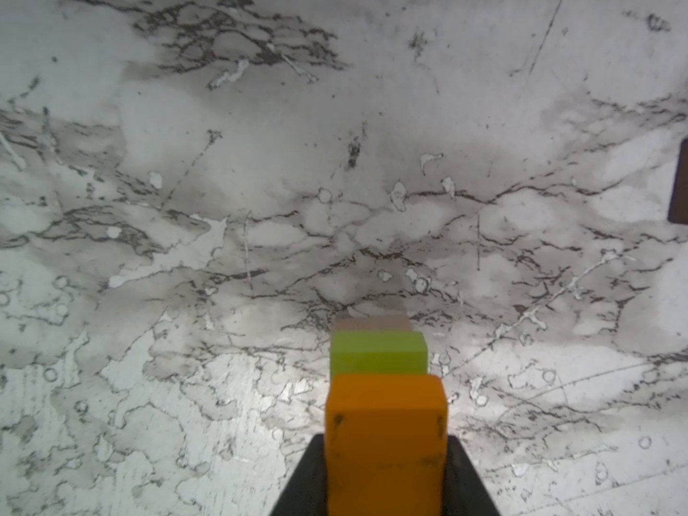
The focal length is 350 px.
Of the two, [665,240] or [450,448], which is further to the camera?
[665,240]

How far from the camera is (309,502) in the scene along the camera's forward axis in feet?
0.234

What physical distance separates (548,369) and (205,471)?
0.145 m

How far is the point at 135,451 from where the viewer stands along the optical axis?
0.494 feet

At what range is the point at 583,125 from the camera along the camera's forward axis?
0.118m

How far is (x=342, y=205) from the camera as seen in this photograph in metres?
0.129

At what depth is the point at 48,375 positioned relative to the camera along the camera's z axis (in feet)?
0.482

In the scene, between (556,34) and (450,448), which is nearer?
(450,448)

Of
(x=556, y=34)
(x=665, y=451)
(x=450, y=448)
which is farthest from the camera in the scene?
(x=665, y=451)

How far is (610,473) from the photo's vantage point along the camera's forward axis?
0.140 metres

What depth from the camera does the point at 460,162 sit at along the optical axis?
0.124 m

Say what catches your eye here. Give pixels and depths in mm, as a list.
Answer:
- orange block (385, 410): 80 mm

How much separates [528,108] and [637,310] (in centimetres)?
8.7

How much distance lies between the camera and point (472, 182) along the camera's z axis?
0.124 m

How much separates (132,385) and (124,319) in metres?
0.025

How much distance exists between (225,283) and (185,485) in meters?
0.082

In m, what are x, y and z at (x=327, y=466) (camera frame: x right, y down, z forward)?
(-0.003, 0.045, 0.083)

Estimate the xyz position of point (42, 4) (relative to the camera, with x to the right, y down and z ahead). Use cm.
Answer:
(-9.6, -7.7, 12.5)
